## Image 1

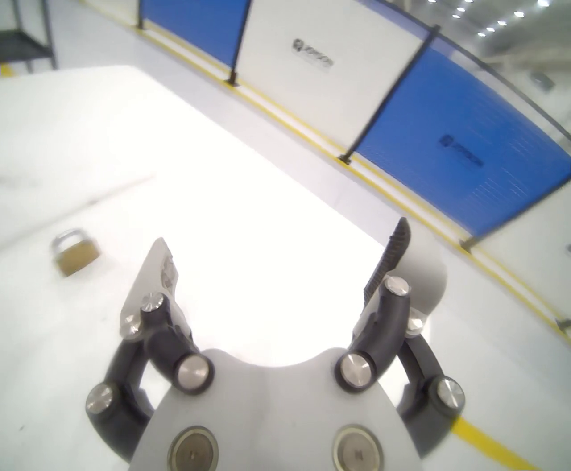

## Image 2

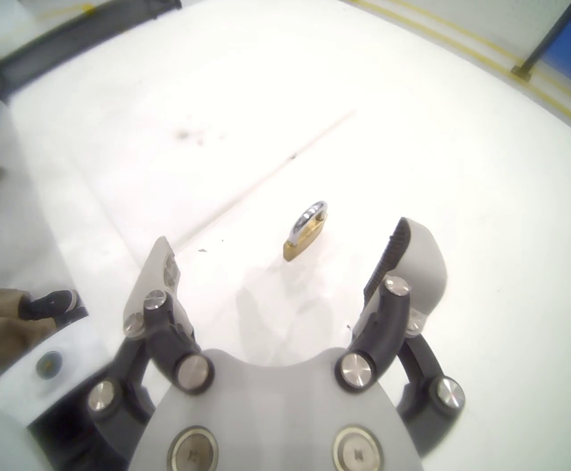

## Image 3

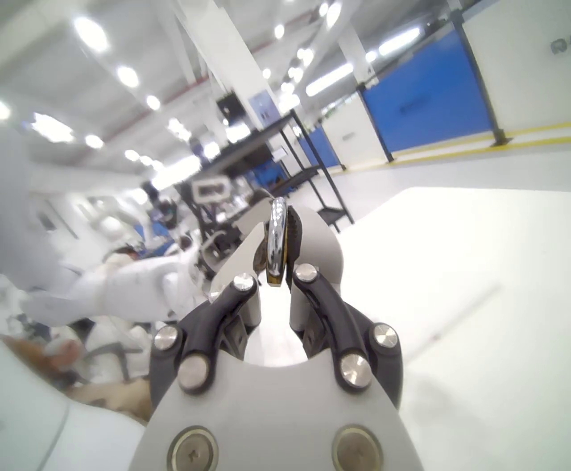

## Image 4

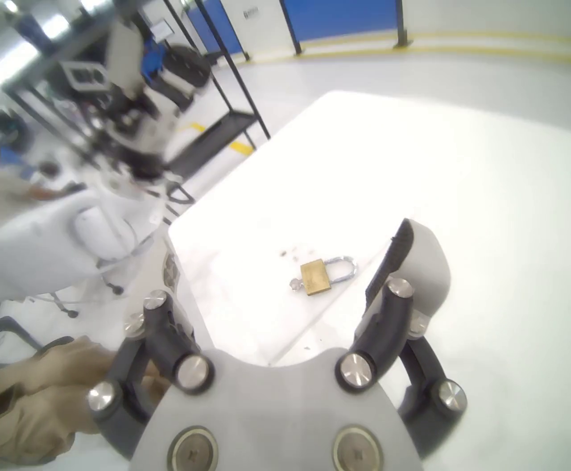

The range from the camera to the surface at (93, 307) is 145.2 cm.
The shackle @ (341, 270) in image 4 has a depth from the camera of 30.0 cm.
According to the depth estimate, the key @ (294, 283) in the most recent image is 31.8 cm from the camera.
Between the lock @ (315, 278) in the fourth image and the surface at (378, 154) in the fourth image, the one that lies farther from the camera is the surface at (378, 154) in the fourth image.
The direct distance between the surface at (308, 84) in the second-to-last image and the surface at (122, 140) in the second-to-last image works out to 495.5 cm.
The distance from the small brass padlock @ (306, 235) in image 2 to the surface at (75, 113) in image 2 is 35.2 cm.
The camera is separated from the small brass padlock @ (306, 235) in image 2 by 18.0 cm.
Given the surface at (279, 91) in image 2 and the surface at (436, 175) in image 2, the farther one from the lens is the surface at (279, 91) in image 2.
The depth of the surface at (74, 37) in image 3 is 252.4 cm.
